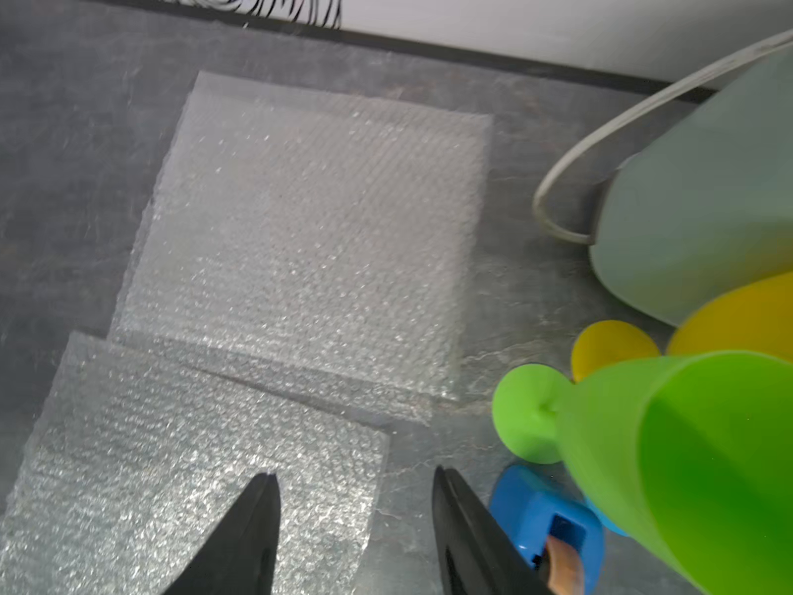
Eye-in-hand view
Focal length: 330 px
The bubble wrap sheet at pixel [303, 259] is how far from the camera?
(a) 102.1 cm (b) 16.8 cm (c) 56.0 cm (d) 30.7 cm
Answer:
(d)
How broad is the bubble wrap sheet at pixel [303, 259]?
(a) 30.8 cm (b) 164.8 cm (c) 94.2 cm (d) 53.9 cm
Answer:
(a)
